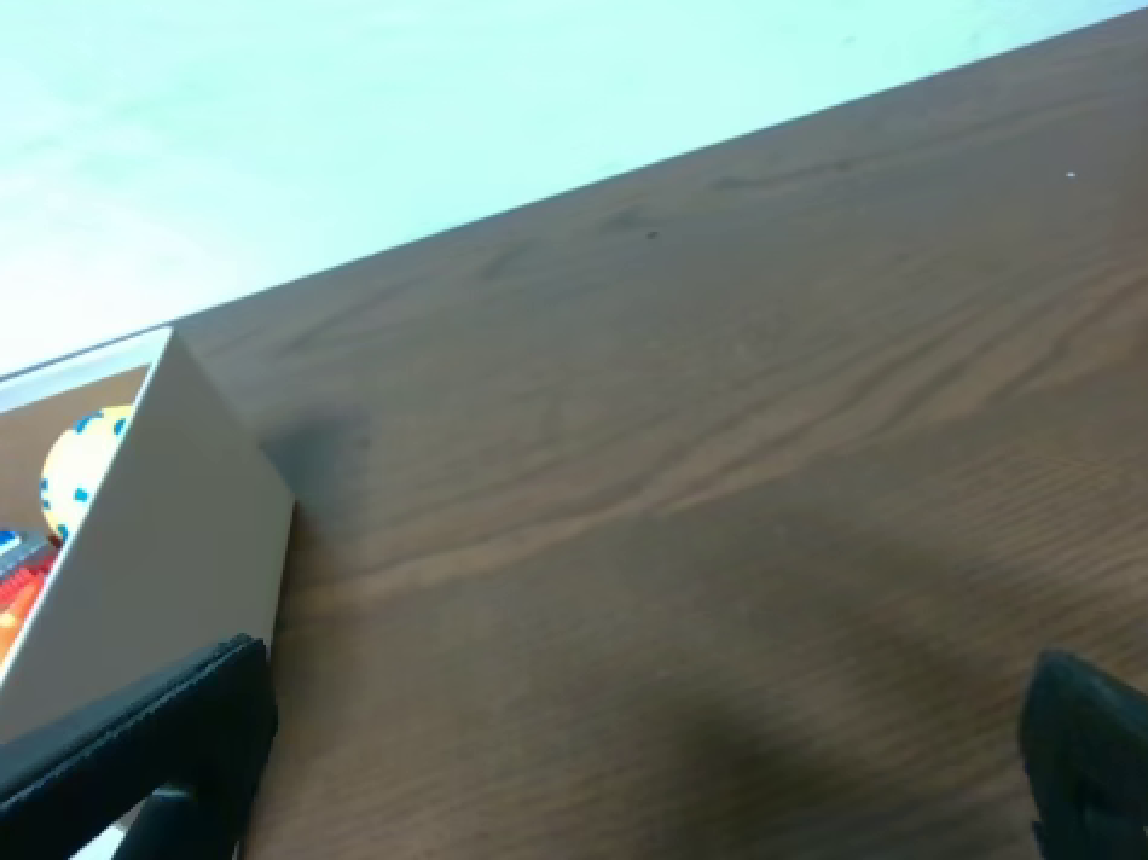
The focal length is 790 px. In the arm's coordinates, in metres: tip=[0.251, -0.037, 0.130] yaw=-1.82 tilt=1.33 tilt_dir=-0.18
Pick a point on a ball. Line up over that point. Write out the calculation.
Ball: at (80, 452)
Going straight down, the gripper lands: below the image
Gap right in the image ≈ -0.226 m
Gap up in the image ≈ 0.162 m
Image right, in the arm's axes = (cos(yaw), sin(yaw)) = (cos(-1.82), sin(-1.82)) = (-0.247, -0.969)
Image up, in the arm's axes = (-sin(yaw), cos(yaw)) = (0.969, -0.247)
Move = gap right * image right + gap up * image up = -0.226 * (-0.247, -0.969) + 0.162 * (0.969, -0.247) = (0.213, 0.179) m
Goal = tip + move = (0.251, -0.037) + (0.213, 0.179) = (0.464, 0.142) m
Length of the move = sqrt(0.213^2 + 0.179^2) = 0.278 m
Lined up before the move (within 0.02 m)? 0.278 >= 0.02, so no
